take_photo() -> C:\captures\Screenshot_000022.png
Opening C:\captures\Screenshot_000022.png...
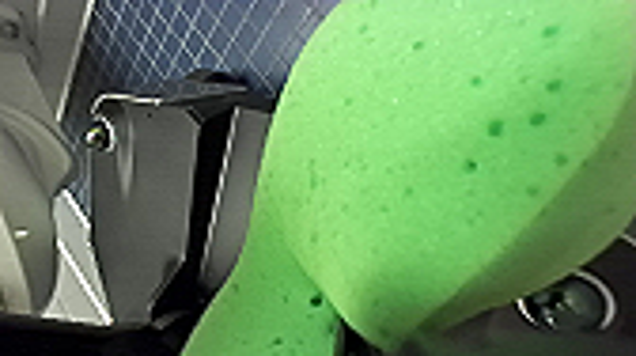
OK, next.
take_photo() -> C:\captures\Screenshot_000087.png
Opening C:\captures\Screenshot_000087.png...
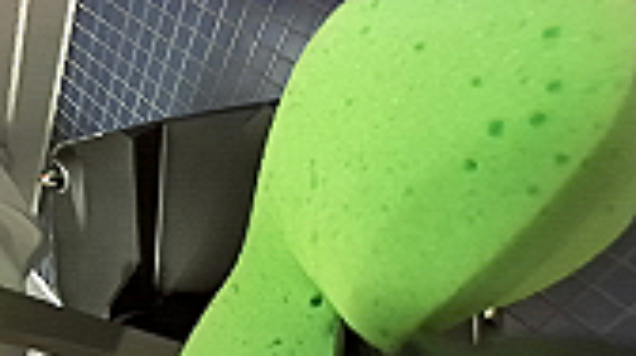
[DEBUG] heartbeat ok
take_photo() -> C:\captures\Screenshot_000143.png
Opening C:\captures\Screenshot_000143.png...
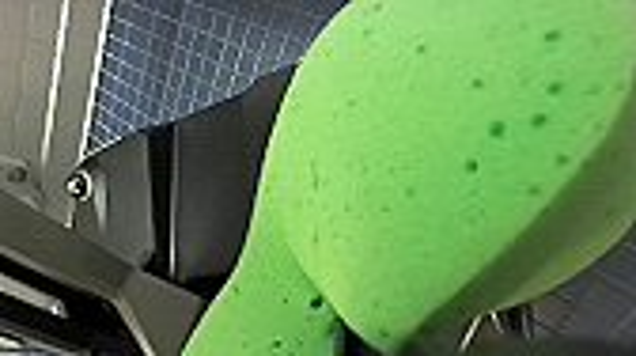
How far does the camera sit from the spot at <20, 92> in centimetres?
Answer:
The spot at <20, 92> sits about 89.4 cm away.
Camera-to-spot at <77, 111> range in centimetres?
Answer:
The spot at <77, 111> sits about 103.5 cm away.
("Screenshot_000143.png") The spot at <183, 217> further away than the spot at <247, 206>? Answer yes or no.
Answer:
Yes.
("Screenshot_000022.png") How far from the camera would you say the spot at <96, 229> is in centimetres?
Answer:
Maybe 52.6 cm.
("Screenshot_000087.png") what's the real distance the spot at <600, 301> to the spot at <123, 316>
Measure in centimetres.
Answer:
Around 66.4 cm.
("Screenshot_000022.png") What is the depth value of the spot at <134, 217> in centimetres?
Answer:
Roughly 47.1 cm from the viewpoint.
